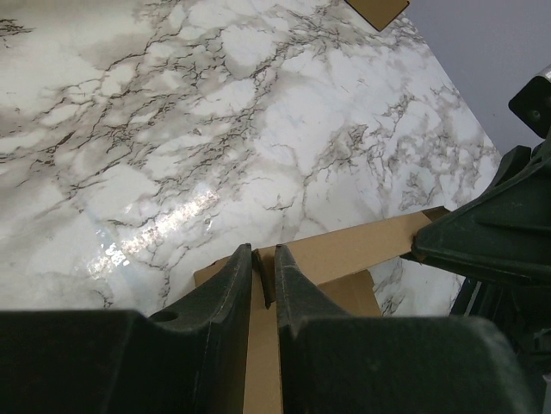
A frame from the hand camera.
With respect to the fingers, the cardboard at <375, 16> is located on the right.
Depth-wise, along the approach, the cardboard at <375, 16> lies in front of the fingers by 41.9 cm.
